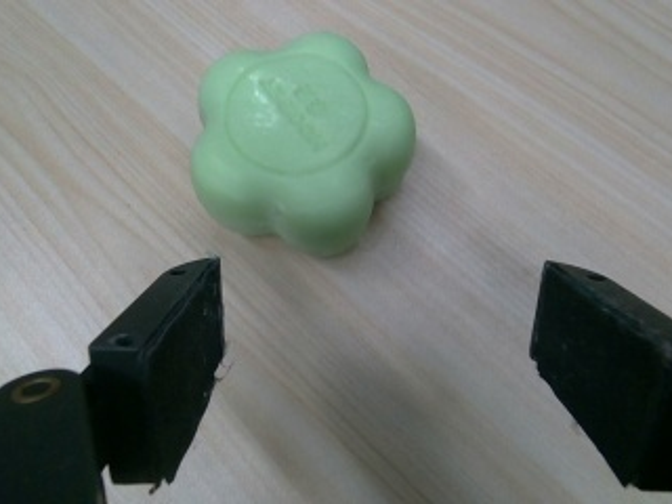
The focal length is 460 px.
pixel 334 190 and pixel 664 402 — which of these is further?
pixel 334 190

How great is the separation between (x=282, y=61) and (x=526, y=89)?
0.10m

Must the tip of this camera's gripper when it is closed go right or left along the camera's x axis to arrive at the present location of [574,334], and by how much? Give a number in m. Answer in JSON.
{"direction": "right", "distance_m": 0.036}

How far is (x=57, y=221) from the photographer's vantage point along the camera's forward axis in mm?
150

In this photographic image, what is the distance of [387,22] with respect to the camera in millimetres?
178

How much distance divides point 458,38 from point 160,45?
0.11 meters

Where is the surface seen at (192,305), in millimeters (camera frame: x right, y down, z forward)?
(-25, 9, 79)

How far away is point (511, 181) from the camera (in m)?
0.16

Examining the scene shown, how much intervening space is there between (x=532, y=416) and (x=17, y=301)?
0.528 ft

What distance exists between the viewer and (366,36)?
175 mm

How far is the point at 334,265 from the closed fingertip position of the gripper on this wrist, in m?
0.04

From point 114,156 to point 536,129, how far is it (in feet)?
0.49

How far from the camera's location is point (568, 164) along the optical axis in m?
0.16

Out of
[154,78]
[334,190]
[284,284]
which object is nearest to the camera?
[334,190]

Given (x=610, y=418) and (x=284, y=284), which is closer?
(x=610, y=418)

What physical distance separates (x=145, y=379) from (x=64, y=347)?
0.308 ft

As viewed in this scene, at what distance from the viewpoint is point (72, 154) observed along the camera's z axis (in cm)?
15.8

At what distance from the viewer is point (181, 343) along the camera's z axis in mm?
75

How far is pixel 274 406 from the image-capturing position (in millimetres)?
133

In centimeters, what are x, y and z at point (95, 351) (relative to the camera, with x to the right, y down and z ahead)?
(-3.3, 1.4, 6.3)

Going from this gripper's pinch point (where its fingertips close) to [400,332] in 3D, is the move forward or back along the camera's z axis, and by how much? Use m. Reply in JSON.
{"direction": "forward", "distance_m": 0.028}

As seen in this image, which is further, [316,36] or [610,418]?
[316,36]

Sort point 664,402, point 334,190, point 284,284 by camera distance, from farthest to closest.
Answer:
point 284,284
point 334,190
point 664,402

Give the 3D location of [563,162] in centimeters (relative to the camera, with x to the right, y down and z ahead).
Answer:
(8.0, -3.1, 16.0)

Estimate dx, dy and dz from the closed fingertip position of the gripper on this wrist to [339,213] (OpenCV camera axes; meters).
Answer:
(-0.007, -0.016, 0.006)

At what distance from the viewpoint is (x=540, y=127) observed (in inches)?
6.49

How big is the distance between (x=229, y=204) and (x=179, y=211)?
0.127 feet
